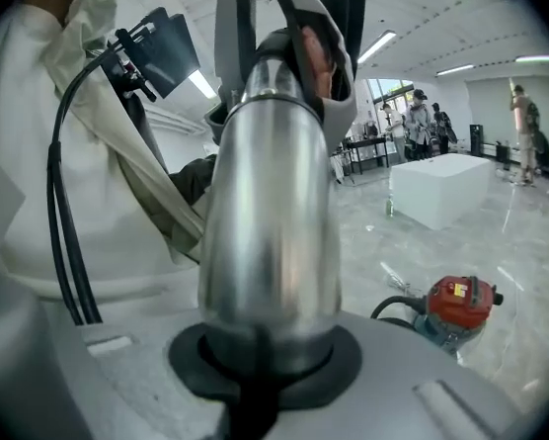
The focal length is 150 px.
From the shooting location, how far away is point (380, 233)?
1438mm

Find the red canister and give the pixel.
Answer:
[461,307]

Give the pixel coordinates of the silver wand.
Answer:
[269, 207]

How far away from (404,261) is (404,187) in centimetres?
95.3

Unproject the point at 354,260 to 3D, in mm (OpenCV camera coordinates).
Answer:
(743, 369, 1254)

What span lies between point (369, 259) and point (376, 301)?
0.437 metres

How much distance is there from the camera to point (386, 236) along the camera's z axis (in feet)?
4.463

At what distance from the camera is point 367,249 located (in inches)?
51.60

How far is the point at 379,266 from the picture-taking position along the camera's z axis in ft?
3.568

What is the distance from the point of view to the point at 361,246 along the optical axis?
1.378 m

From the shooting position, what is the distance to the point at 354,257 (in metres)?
1.289

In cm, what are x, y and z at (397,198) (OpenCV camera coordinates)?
(157.3, -28.5, 159.7)

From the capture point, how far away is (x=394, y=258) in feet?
3.568

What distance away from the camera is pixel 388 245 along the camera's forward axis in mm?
1244
